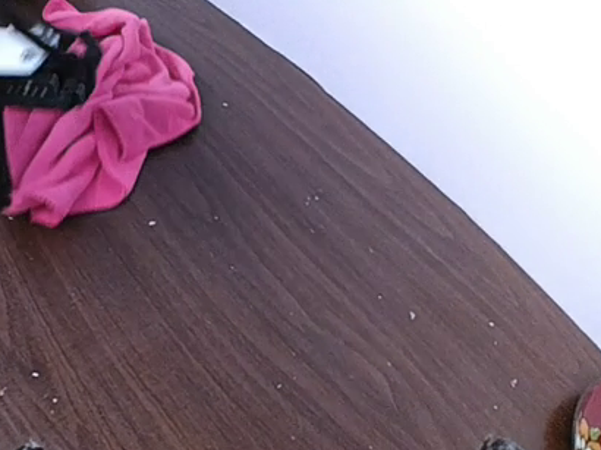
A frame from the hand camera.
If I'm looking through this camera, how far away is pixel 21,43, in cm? 22.1cm
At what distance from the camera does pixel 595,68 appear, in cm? 36.7cm
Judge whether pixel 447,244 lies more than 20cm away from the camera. yes
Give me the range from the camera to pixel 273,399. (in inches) 12.6in
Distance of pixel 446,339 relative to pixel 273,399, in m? 0.163m
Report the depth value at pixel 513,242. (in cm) 49.2cm
